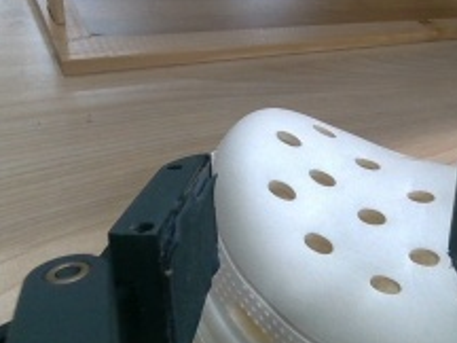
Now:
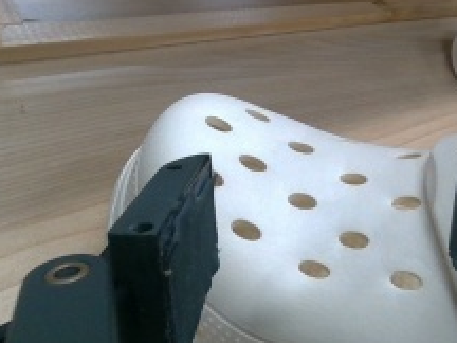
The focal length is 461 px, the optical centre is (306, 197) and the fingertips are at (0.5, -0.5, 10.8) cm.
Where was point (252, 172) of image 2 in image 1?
[322, 187]
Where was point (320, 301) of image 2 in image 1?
[388, 315]
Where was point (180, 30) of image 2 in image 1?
[235, 46]
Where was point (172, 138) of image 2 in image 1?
[245, 152]
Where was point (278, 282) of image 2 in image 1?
[348, 295]
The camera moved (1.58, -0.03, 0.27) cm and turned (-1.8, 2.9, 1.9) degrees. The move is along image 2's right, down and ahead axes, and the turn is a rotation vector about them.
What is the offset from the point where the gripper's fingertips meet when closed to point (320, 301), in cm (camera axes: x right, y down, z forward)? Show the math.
Same point in image 1: (388, 315)
Lens distortion: small
Corrected for the turn = (388, 315) rotated by (1.8, -2.9, -1.9) degrees = (367, 296)
Disparity in x = 367 - 320 = 47 px
Pixels from centre = 367 - 306 = 61 px
Depth = (focal length * move right - pixels from centre * move ahead) / disparity = (461 * 1.58 - 61 * 0.27) / 47 = (728.38 - 16.47) / 47 = 711.91 / 47 = 15.1 cm
Right of the camera = (x - centre x) * depth / focal length = (320 - 306) * 15.1 / 461 = 0.5 cm
Down from the camera = (y - centre y) * depth / focal length = (301 - 197) * 15.1 / 461 = 3.4 cm
Offset = (right, down, depth) - fingertips = (0.5, 3.4, 15.1) - (0.5, -0.5, 10.8) = (0.0, 3.9, 4.3) cm
Between the fingers? no
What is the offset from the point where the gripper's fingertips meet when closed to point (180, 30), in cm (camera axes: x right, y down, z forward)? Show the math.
Same point in image 1: (235, 46)
Lens distortion: small
Corrected for the turn = (235, 46) rotated by (1.8, -2.9, -1.9) degrees = (205, 31)
Disparity in x = 205 - 180 = 25 px
Pixels from centre = 205 - 306 = -101 px
Depth = (focal length * move right - pixels from centre * move ahead) / disparity = (461 * 1.58 - (-101) * 0.27) / 25 = (728.38 - (-27.27)) / 25 = 755.65 / 25 = 30.2 cm
Right of the camera = (x - centre x) * depth / focal length = (180 - 306) * 30.2 / 461 = -8.3 cm
Down from the camera = (y - centre y) * depth / focal length = (30 - 197) * 30.2 / 461 = -10.9 cm
Offset = (right, down, depth) - fingertips = (-8.3, -10.9, 30.2) - (0.5, -0.5, 10.8) = (-8.8, -10.4, 19.4) cm
Between the fingers? no
